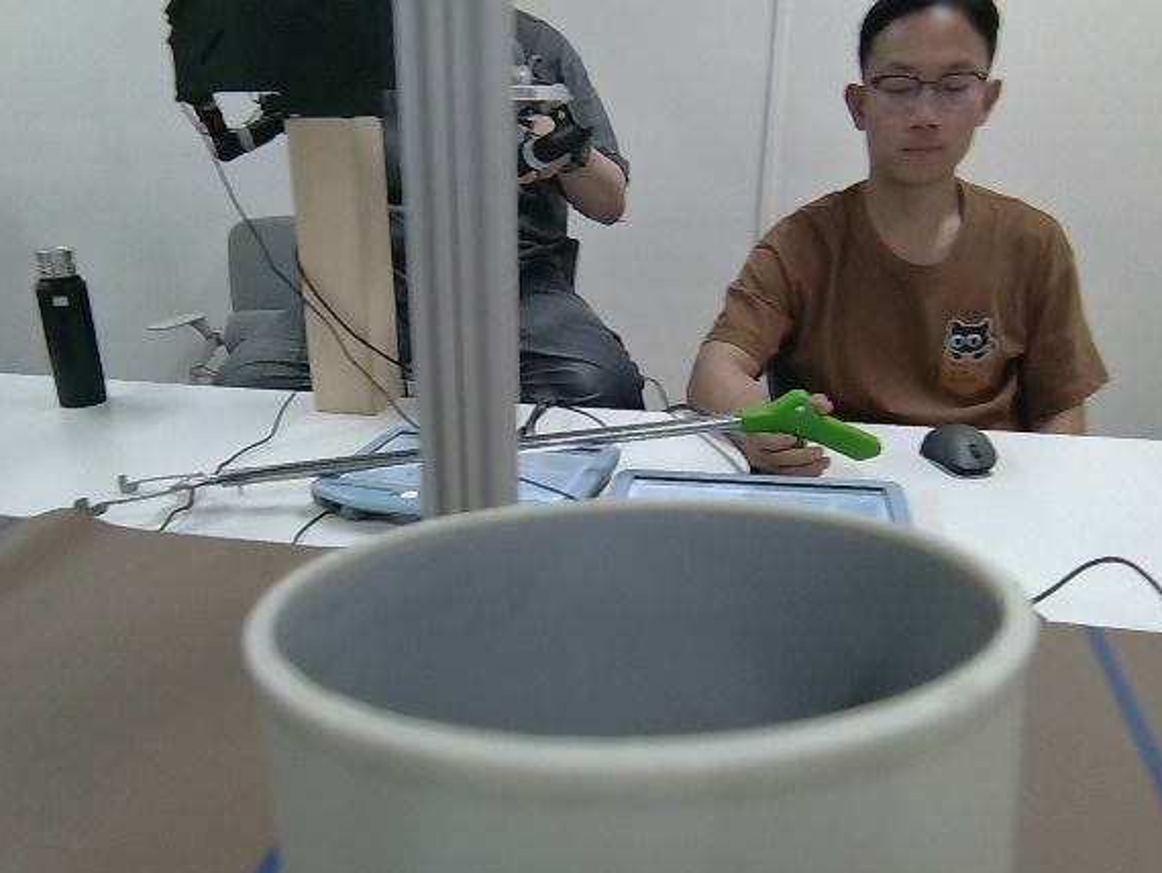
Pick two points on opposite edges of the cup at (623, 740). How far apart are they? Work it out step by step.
Real size ≈ 7.0 cm
Opposite edges: (266, 740), (1018, 740)
Apparent size = 1018 - 266 = 752 px
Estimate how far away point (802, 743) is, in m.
0.073
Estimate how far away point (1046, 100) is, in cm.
216.1
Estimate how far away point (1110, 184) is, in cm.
219.4
